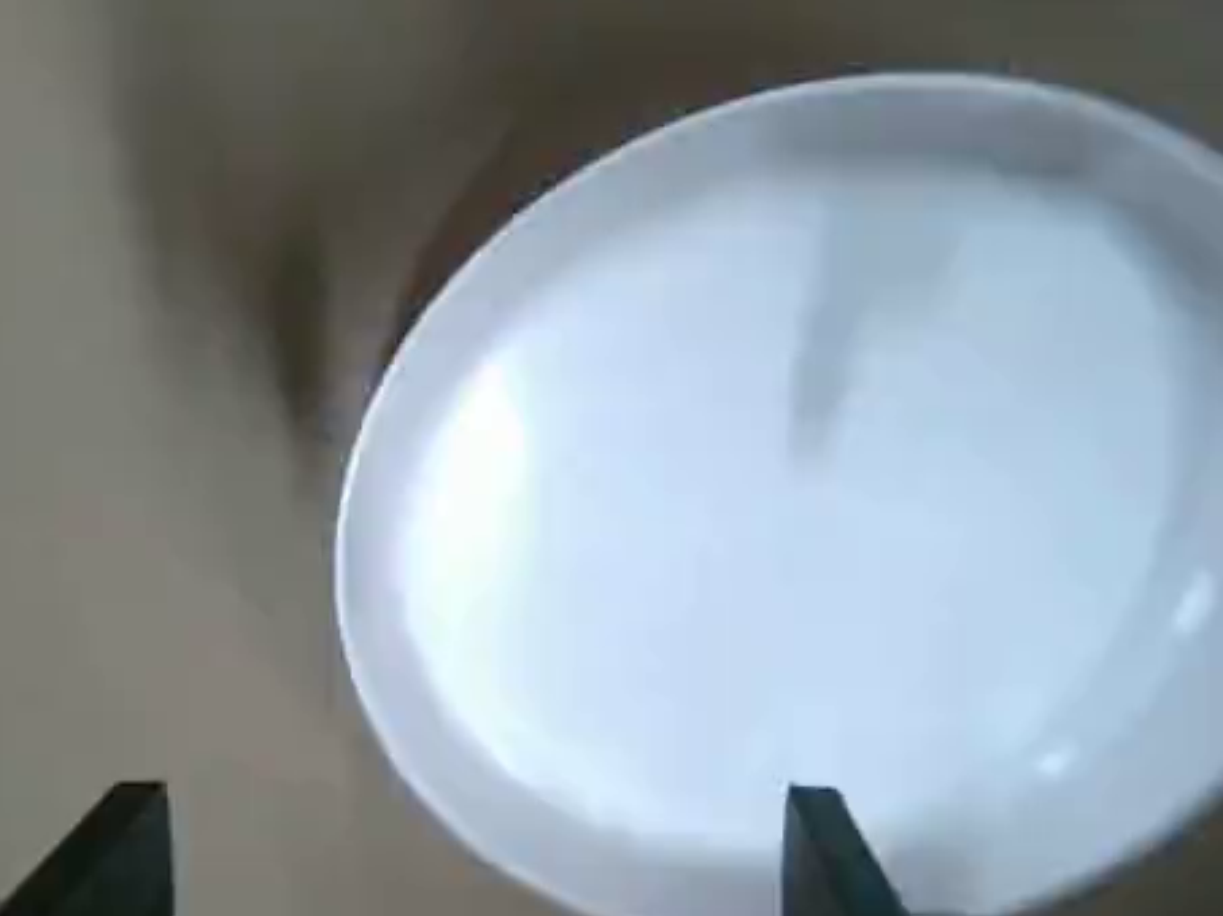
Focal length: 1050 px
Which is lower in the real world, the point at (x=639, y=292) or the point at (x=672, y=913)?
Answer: It's the point at (x=639, y=292).
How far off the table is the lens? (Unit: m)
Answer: The camera is at 0.197m.
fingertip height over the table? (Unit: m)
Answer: I'd estimate 0.081m.
